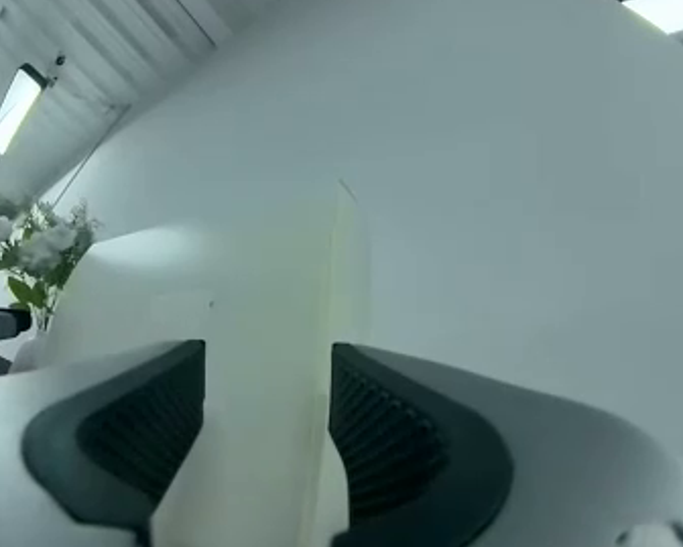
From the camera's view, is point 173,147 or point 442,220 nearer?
point 442,220

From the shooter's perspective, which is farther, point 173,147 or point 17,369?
point 173,147

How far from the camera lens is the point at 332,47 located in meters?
0.51

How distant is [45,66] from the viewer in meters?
1.11

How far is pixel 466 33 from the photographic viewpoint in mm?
342

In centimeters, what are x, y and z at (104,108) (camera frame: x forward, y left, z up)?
(148.1, 160.4, 107.3)

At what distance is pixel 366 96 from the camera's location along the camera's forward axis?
1.227 ft

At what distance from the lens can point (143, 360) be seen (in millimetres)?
79

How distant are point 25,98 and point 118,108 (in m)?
0.63

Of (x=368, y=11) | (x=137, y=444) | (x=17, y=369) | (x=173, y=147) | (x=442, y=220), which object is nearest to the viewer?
(x=137, y=444)

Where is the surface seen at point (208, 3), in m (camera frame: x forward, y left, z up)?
(0.847, 0.499, 1.084)

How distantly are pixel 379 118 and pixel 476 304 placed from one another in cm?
24.4

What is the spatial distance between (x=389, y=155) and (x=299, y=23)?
709 mm

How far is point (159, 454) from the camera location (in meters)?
0.08

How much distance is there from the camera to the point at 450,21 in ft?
1.23

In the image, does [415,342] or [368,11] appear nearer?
[415,342]

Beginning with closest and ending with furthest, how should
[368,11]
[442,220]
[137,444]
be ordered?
[137,444] < [442,220] < [368,11]

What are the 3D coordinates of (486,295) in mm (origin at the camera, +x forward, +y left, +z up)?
(212, -98, -18)

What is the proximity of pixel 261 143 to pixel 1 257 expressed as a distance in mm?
433

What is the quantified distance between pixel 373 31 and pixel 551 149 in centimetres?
42.9

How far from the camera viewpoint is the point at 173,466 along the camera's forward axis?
87 millimetres

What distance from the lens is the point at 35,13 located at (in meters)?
0.79

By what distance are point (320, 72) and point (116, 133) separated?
1361 mm
